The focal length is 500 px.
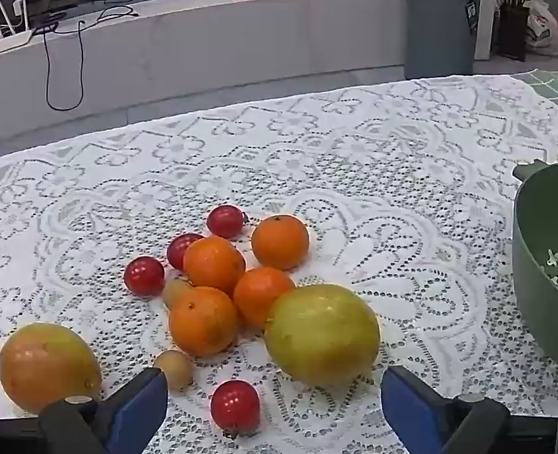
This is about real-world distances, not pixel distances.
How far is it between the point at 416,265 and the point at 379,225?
0.06 meters

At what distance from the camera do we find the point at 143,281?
37.1 centimetres

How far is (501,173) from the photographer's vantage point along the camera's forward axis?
1.606 ft

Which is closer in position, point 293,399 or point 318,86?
point 293,399

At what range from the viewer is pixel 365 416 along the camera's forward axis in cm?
29.1

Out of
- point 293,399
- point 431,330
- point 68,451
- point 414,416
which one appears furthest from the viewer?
point 431,330

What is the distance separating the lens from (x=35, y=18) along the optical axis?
1519 millimetres

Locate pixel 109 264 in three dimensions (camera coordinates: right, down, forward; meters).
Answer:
(-0.147, 0.031, 0.413)

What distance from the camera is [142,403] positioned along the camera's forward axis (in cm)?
11.2

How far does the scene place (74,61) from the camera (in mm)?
1463

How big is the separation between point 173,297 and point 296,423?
127 millimetres

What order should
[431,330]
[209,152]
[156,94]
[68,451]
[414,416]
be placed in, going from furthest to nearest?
[156,94], [209,152], [431,330], [414,416], [68,451]

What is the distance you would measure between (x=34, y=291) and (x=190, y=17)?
1.32 metres

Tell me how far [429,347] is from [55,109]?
1559mm

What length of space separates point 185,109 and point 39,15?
670 mm

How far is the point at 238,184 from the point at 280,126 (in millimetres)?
124

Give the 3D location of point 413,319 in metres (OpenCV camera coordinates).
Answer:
(0.098, 0.066, 0.349)

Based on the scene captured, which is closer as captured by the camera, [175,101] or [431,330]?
[431,330]

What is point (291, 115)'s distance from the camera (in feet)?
1.98

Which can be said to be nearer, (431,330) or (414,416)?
(414,416)

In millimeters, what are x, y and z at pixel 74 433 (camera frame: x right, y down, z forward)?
(-37, 37, 80)

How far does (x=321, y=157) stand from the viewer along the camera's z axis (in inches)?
20.60

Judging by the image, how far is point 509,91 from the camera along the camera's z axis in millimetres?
649
